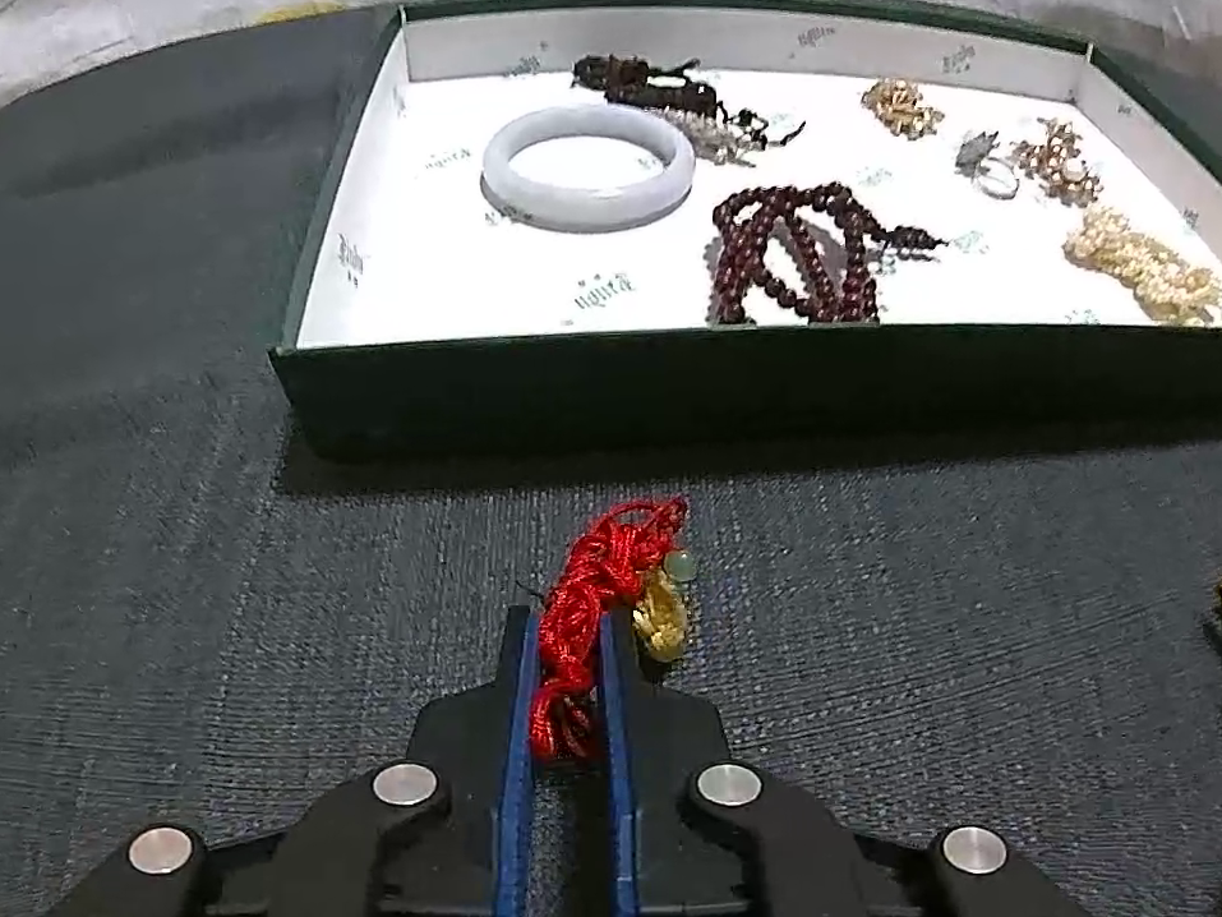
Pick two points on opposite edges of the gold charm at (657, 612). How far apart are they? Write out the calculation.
Physical size ≈ 1.5 cm
Edge pixels: (645, 575), (673, 660)
Apparent size = sqrt((673 - 645)^2 + (660 - 575)^2) = 89 px
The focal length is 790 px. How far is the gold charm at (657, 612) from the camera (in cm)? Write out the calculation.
Depth = focal length * physical size / apparent size = 790 * 1.5 / 89 = 13.3 cm
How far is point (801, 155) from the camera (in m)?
0.260
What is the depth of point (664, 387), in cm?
15.9
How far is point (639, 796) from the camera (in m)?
0.076
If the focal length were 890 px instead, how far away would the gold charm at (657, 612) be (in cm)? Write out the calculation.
Depth = focal length * physical size / apparent size = 890 * 1.5 / 89 = 15.0 cm
